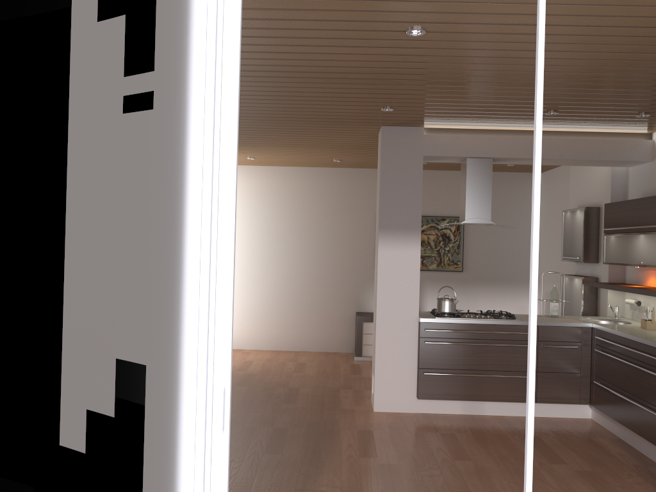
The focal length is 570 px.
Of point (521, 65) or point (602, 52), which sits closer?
point (602, 52)

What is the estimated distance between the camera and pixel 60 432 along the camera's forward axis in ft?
6.37

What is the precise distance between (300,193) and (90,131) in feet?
21.0

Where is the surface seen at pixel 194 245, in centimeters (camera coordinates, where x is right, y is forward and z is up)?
(-45, 193, 0)

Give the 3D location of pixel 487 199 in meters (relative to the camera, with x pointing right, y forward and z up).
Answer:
(1.52, 5.43, 0.44)

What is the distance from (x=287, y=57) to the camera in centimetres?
348

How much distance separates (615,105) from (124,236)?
3951 millimetres

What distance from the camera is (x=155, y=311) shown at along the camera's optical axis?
6.35 feet

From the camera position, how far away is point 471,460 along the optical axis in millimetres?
4185

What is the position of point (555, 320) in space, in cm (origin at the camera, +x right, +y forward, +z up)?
(215, 539, -71)

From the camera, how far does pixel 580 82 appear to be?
3834mm

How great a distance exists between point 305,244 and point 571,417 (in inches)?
169

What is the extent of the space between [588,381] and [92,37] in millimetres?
5020

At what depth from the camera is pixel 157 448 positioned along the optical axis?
194cm

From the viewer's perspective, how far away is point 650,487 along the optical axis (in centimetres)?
379

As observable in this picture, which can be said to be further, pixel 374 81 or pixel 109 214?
pixel 374 81

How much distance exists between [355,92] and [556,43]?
152 centimetres

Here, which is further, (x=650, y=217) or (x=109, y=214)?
(x=650, y=217)

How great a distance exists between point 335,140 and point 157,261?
4.46m

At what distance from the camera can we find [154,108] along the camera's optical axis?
6.35 feet

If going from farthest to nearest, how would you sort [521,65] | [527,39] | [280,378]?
1. [280,378]
2. [521,65]
3. [527,39]

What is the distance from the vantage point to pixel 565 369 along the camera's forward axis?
17.3 feet

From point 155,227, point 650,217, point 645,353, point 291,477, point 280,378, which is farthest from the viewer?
point 280,378
